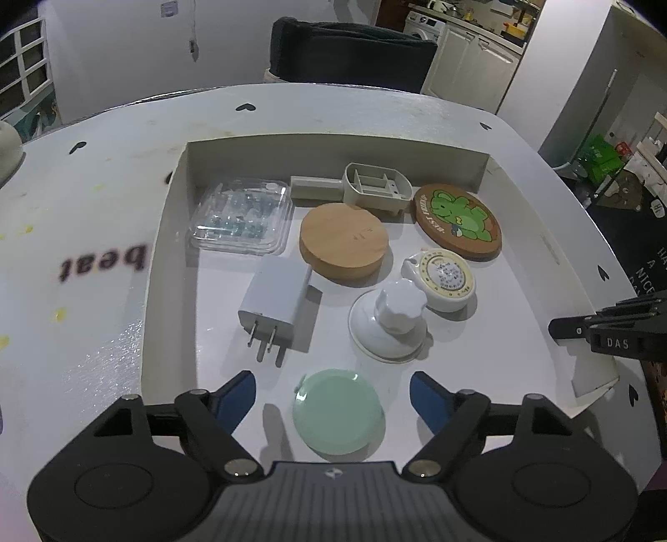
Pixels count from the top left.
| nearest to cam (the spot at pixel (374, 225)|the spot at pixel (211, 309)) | spot at pixel (211, 309) |
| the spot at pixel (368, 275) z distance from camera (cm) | 23.0 |
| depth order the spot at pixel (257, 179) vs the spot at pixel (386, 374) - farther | spot at pixel (257, 179) |
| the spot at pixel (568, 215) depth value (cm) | 35.6 |
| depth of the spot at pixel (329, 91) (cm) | 41.2 |
